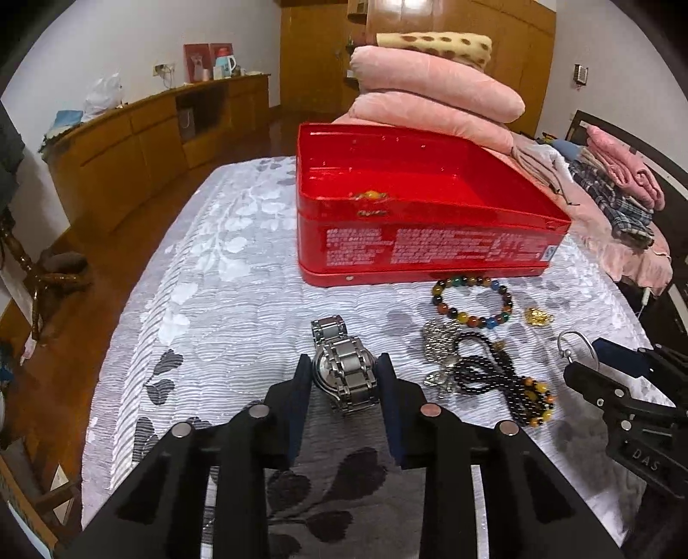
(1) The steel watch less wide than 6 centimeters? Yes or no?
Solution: Yes.
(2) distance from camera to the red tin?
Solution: Approx. 16.7 centimeters.
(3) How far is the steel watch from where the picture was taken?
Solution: Approx. 10.6 centimeters.
